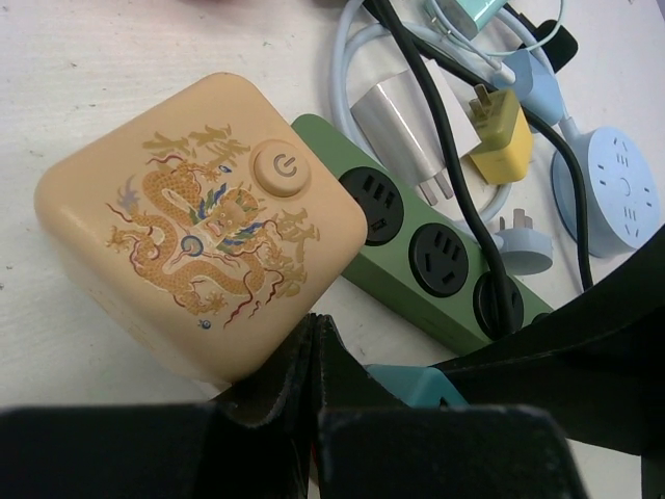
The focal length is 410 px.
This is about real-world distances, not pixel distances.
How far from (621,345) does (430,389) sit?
0.053 m

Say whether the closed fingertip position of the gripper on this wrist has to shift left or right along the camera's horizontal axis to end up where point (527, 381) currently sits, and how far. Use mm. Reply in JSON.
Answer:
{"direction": "right", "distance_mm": 59}

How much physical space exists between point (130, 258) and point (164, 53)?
0.457 feet

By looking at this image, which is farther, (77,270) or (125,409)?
(77,270)

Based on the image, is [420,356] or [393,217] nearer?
[393,217]

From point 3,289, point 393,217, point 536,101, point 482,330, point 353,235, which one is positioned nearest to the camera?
point 353,235

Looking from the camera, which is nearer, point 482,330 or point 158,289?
point 158,289

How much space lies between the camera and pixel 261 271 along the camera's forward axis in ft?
0.291

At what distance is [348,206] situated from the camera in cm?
10.3

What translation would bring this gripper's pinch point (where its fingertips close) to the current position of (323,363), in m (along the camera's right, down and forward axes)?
(0.004, 0.002, -0.052)

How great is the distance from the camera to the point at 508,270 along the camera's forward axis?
0.827 ft

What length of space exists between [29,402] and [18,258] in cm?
4.8

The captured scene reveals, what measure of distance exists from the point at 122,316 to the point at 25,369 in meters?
0.066

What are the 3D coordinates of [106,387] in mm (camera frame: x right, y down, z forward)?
(-82, 48, 142)

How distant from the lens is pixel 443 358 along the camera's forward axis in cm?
22.0

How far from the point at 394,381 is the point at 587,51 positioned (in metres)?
0.425

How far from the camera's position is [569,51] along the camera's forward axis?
0.316 metres

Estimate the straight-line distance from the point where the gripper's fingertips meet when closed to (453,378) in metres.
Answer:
0.051

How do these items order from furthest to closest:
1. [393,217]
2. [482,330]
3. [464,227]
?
[464,227]
[482,330]
[393,217]

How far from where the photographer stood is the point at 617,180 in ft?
1.030

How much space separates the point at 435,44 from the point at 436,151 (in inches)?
4.17

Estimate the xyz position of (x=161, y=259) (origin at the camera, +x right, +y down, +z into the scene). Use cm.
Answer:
(-3.6, 0.1, 8.1)

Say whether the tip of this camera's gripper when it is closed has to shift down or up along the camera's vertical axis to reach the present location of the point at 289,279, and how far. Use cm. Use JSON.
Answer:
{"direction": "up", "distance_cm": 1.8}

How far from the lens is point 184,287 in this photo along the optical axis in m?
0.082

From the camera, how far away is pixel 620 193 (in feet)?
1.020

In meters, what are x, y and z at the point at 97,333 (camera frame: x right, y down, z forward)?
(-0.087, 0.029, 0.144)

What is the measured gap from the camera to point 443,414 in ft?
0.109
